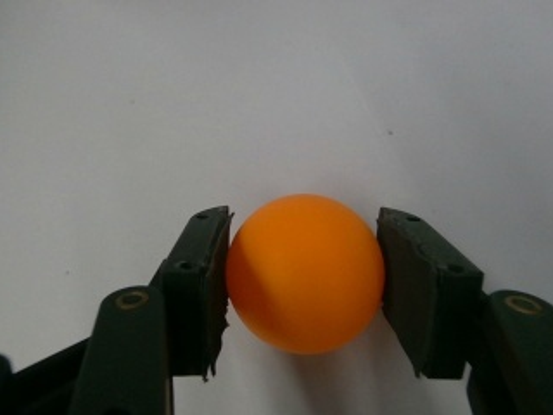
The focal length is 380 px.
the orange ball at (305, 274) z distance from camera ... 78 mm
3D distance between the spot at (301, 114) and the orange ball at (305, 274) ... 77 mm
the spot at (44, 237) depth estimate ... 143 mm
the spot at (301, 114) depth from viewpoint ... 139 mm
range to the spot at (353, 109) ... 136 mm
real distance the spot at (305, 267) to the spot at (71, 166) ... 120 mm
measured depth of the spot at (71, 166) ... 152 mm
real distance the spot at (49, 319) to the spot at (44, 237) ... 32 mm
